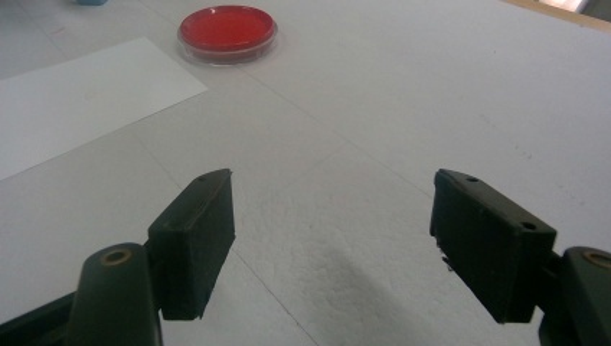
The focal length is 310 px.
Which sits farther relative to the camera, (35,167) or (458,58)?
(458,58)

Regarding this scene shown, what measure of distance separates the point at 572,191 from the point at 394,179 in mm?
98

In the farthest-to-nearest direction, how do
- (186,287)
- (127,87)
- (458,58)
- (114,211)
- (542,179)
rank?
(458,58) → (127,87) → (542,179) → (114,211) → (186,287)

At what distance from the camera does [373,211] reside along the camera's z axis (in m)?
0.157

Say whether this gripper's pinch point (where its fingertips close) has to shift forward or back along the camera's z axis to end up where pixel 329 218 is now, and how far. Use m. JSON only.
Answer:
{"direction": "forward", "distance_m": 0.041}

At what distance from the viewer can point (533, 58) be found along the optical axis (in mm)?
262

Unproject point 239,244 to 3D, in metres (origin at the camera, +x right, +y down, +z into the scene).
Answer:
(-0.030, 0.033, 0.143)

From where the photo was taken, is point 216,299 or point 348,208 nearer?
point 216,299

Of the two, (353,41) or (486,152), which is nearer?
(486,152)

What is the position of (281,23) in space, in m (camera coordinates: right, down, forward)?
(-0.022, -0.138, 0.290)

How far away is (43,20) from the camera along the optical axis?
0.920 feet

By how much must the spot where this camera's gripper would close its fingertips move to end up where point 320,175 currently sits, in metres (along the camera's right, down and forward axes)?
(0.000, -0.005, 0.059)

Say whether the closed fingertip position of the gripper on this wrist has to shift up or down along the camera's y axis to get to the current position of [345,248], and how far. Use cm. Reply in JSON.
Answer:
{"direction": "down", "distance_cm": 2.8}

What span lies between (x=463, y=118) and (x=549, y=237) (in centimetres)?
16.1

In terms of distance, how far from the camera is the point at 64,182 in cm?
16.2

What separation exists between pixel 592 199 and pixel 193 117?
23.2 cm

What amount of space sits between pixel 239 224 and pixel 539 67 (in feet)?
0.884

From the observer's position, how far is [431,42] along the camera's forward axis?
10.82 inches

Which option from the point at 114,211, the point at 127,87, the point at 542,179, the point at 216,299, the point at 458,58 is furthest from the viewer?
the point at 458,58

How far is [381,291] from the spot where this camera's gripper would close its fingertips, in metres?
0.052

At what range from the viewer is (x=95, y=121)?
7.63 inches

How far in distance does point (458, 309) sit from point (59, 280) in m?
0.165

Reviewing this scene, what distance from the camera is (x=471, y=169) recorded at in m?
0.177

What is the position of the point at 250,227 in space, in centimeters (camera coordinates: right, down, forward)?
(-2.6, 2.6, 14.9)

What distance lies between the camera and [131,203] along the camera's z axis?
15.5cm

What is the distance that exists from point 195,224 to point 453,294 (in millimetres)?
113

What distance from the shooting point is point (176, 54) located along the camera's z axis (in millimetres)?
249
